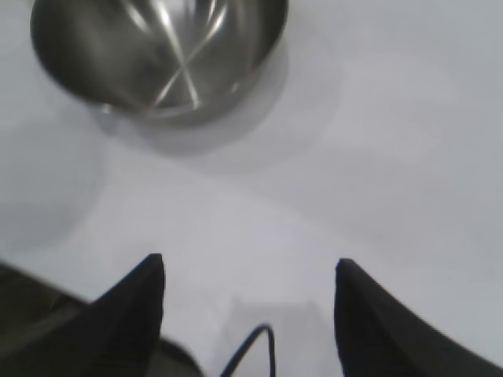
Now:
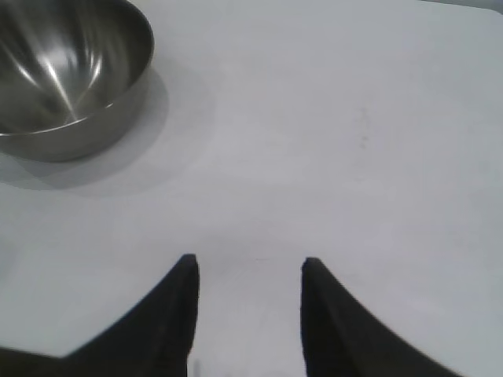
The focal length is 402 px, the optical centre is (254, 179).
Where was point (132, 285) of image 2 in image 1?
[229, 281]
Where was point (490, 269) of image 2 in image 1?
out of view
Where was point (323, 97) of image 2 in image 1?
[486, 92]
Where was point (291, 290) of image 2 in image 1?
hidden
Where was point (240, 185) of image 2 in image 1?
[358, 192]
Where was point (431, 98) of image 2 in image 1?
out of view
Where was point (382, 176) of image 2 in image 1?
out of view
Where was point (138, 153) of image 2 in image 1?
[253, 130]
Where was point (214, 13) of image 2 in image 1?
out of view
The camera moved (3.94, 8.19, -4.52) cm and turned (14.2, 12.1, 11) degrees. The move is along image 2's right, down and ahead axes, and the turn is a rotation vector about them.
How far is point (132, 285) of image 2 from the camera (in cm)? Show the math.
In image 1: (229, 281)
Lens distortion: small
With the camera's turn undone = (229, 281) rotated by (-14.2, -12.1, -11) degrees = (168, 414)
Disparity in y = 414 − 285 = 129 px
Pixels from centre = 414 − 179 = 235 px
Depth = (focal length × move down − pixels from centre × move ahead) / disparity = (402 × 8.19 − 235 × (-4.52)) / 129 = (3292.38 − (-1062.2)) / 129 = 4354.58 / 129 = 33.8 cm
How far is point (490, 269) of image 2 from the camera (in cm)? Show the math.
In image 1: out of view, so can't triangulate
Depth by eye ≈ 35.2 cm
